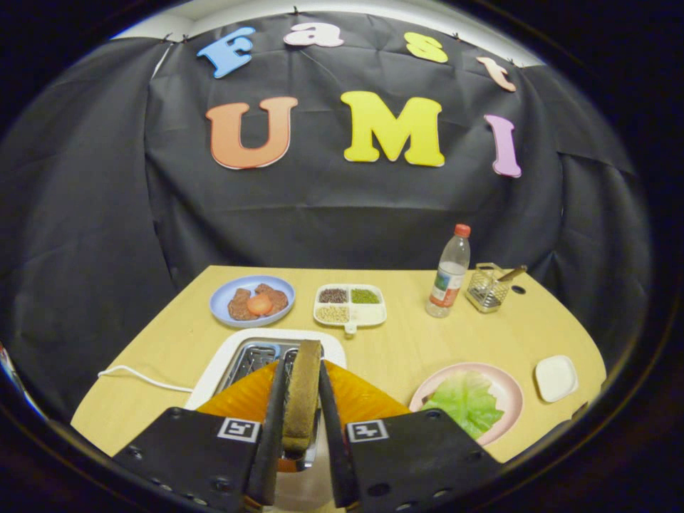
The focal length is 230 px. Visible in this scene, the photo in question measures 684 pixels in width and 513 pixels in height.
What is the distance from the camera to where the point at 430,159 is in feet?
2.320

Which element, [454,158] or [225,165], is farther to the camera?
[454,158]

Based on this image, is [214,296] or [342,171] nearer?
[214,296]

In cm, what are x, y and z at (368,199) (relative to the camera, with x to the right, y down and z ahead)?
(9.3, -21.9, 74.7)

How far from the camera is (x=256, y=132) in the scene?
61.6 cm

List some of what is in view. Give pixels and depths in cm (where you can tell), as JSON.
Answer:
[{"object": "white slot toaster", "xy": [221, 370], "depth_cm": 15.1}, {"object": "round pink plate", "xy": [510, 399]}, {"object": "crinkled green lettuce leaf", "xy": [465, 402], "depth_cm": 23.2}]

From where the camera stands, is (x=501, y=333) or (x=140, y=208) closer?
(x=501, y=333)

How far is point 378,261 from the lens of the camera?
0.830 metres

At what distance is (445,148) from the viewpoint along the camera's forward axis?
2.260ft

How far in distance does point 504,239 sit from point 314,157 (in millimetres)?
880

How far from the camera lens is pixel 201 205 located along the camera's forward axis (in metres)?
0.658

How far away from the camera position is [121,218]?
47.0 centimetres

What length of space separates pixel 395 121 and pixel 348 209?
408 mm

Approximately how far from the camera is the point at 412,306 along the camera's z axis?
1.783 ft

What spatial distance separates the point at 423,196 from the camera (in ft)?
2.481

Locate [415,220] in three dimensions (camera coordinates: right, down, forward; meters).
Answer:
(0.266, -0.146, 0.784)

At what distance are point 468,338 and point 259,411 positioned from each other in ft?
1.591

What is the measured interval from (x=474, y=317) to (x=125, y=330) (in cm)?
108.7
